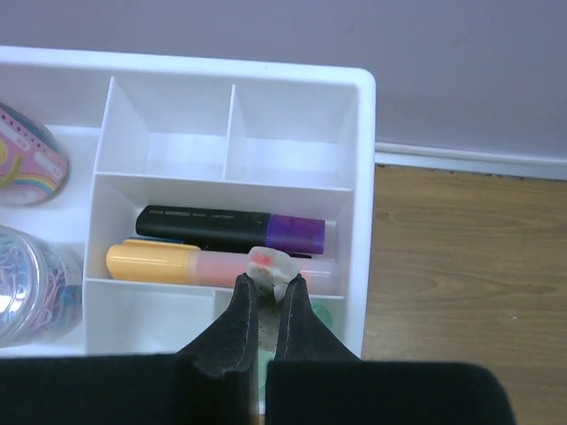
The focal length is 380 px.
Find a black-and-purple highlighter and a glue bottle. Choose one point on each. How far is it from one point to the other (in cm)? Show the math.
Black-and-purple highlighter: at (221, 226), depth ≈ 20.9 cm
Glue bottle: at (16, 161), depth ≈ 19.5 cm
Offset across the image ≈ 10.8 cm
Depth offset = 20.9 - 19.5 = 1.4 cm
Distance = √(offset across the image² + depth offset²) = √(10.8² + 1.4²) = 10.9 cm
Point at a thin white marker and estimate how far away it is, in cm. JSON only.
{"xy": [272, 262], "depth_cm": 14.4}
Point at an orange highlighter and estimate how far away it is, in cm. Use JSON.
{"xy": [152, 262], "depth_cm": 18.7}
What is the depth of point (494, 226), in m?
0.45
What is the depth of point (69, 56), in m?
0.19
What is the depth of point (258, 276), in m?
0.14
